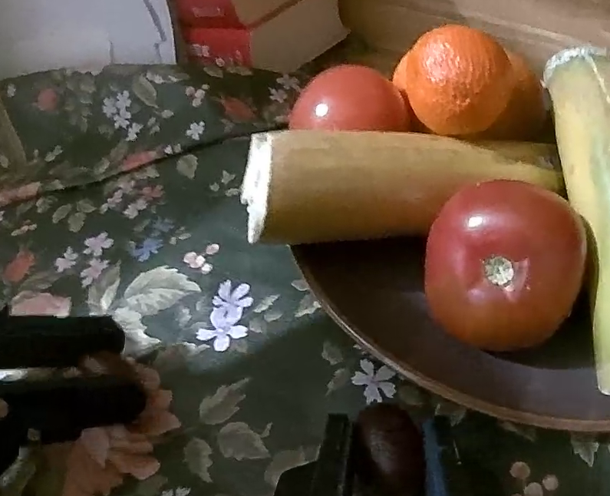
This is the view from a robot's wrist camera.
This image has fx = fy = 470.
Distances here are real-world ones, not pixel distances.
Please give distance of the spot at pixel 235,212 from the spot at pixel 553,180. Round it.
=> 5 inches
Is the spot at pixel 235,212 nearer than 10 inches to the camera or not? Answer yes or no.
=> yes
Find the depth of the spot at pixel 154,438. Round it.
=> 6 inches
dist the spot at pixel 154,438 to the spot at pixel 601,426? Round it.
=> 5 inches
Going by depth from the camera, is the spot at pixel 605,266 the nearer one relative to the spot at pixel 553,180? Answer yes or no.
=> yes
distance from camera to the spot at pixel 190,451? Round it.
=> 5 inches
